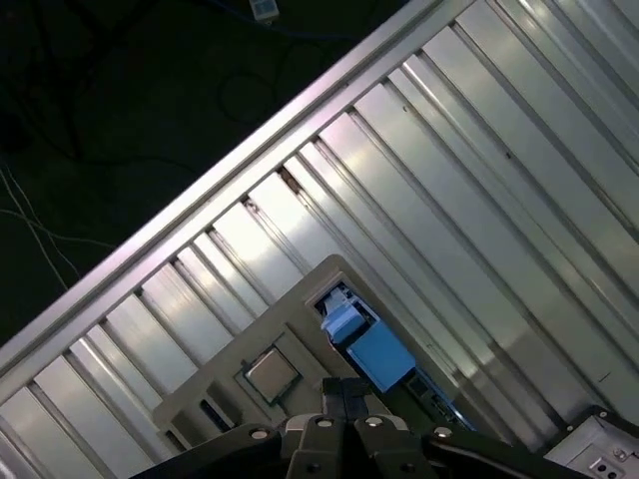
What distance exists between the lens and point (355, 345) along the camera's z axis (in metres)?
0.18

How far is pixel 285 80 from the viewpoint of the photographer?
1188 millimetres

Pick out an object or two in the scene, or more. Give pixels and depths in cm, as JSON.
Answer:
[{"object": "small square processor chip", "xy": [271, 375], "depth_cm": 31.9}]

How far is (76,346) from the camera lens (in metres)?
0.34

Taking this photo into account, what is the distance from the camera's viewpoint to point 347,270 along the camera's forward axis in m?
0.33

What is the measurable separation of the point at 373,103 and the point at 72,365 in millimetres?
345

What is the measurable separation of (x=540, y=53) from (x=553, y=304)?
224 millimetres

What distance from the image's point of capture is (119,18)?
1163 millimetres

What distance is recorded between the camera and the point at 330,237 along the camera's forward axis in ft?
1.12

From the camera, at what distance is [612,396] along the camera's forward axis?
1.115ft

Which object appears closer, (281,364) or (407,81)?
(281,364)

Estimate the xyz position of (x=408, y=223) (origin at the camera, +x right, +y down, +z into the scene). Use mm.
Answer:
(79, -18, 344)

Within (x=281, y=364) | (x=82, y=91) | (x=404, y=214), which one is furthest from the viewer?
(x=82, y=91)

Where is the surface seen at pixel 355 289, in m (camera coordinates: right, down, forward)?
(0.031, 0.036, 0.313)

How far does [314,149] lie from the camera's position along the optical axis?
34.4 centimetres

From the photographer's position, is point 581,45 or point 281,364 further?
point 581,45

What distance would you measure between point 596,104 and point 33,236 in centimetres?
136.4

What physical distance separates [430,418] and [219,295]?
0.690ft
